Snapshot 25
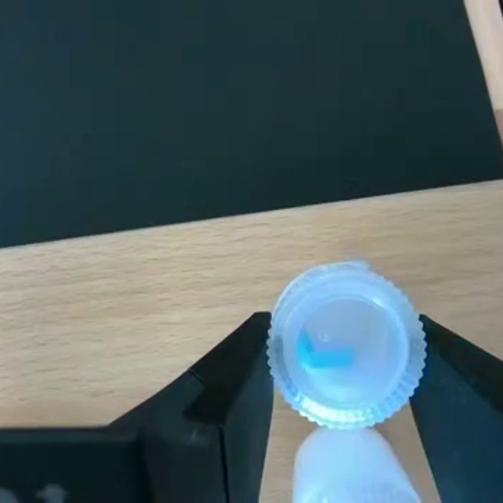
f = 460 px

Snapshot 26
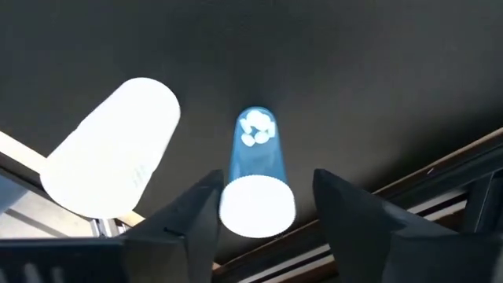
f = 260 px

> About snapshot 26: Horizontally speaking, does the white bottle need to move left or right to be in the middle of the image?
Right.
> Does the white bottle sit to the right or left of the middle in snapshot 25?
Right.
